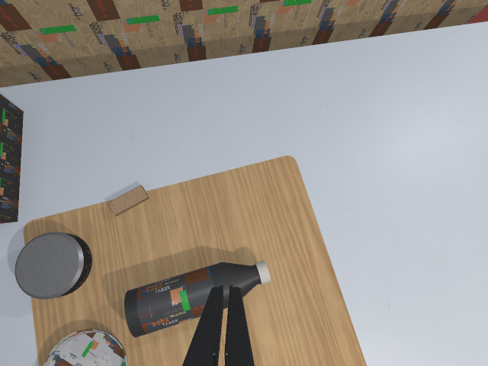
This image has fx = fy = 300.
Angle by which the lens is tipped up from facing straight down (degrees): 15
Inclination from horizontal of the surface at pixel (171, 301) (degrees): 3
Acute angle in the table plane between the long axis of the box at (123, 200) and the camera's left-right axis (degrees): 31
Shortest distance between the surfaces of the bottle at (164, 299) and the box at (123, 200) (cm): 10.8
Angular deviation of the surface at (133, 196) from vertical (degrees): 90
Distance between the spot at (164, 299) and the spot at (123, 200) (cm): 15.7
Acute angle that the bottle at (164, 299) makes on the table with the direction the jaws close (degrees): 17
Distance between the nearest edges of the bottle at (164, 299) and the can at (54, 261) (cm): 6.5
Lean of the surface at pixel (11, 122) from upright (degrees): 0
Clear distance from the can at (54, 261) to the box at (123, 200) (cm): 5.4
